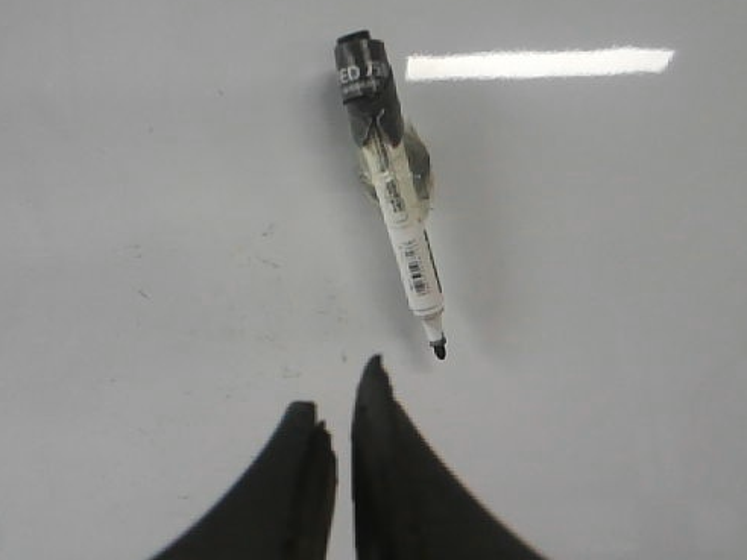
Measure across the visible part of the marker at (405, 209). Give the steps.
Physical size ≈ 13.7 cm
Endpoints: (361, 30), (442, 359)
Apparent size = √((442 − 361)² + (359 − 30)²) = 339 px
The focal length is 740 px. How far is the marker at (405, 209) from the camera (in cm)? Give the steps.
Distance = focal length × physical size / apparent size = 740 × 13.7 / 339 = 29.9 cm
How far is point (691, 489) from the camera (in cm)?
34.8
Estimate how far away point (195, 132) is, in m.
0.31
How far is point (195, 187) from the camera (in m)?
0.32
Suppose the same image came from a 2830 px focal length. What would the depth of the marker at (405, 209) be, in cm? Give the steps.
Distance = focal length × physical size / apparent size = 2830 × 13.7 / 339 = 114.4 cm
